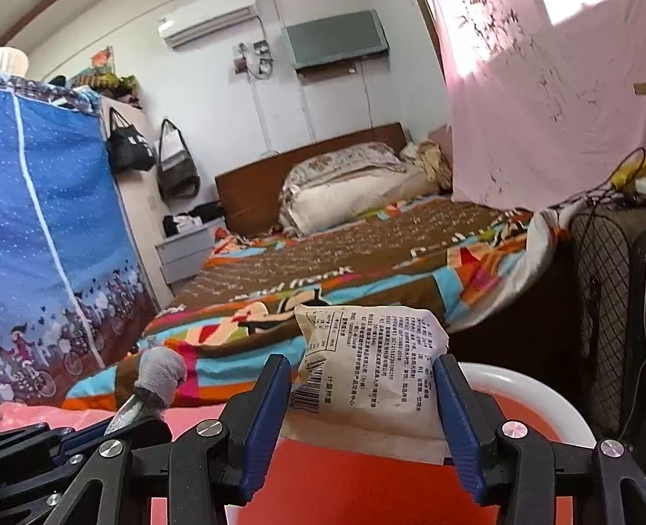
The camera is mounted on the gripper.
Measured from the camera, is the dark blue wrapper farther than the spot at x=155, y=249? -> I don't see the dark blue wrapper anywhere in the frame.
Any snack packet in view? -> Yes.
